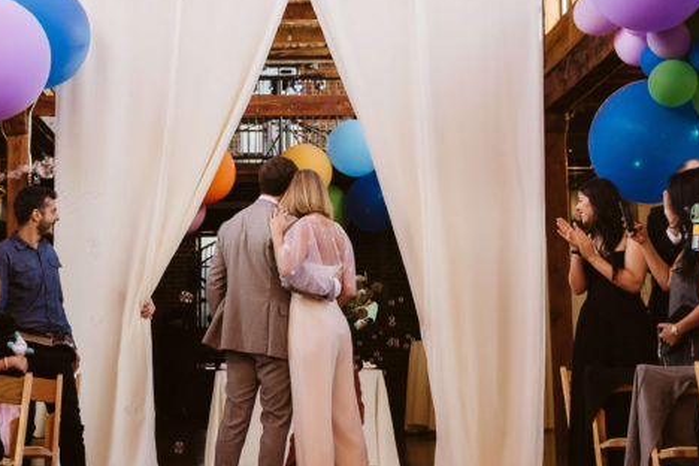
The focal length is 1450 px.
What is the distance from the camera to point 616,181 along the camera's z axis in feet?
22.8

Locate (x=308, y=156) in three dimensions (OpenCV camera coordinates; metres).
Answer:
(-0.34, -0.64, 11.98)

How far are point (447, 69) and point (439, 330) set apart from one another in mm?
1298

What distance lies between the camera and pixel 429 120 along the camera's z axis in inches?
284

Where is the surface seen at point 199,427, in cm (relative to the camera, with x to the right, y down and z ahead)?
(-148, 191, 1437)

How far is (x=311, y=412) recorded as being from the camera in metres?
5.65

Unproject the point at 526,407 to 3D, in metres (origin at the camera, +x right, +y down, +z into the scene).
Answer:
(0.85, 0.83, 7.08)

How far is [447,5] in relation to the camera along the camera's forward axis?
727 cm

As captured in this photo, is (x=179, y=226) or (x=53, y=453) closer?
(x=53, y=453)

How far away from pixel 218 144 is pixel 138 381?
4.00ft

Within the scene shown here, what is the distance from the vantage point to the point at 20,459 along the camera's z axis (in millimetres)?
4816

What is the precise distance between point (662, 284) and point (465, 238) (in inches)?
52.9

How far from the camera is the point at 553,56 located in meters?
11.0

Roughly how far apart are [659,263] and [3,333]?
8.68 feet

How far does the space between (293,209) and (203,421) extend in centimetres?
980

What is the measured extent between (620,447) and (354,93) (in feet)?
7.19

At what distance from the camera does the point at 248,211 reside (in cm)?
587

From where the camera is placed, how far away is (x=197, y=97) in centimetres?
719

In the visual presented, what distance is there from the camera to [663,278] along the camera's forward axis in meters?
6.00

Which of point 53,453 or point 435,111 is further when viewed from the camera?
point 435,111

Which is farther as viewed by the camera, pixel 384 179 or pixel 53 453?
pixel 384 179
